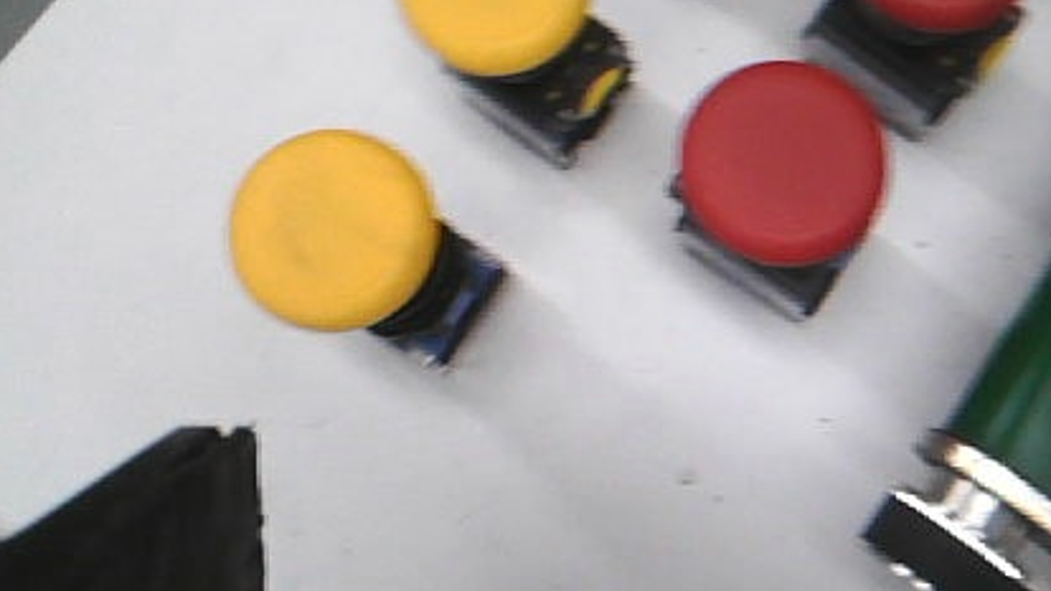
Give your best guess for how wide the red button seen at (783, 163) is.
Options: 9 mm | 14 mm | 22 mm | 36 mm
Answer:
36 mm
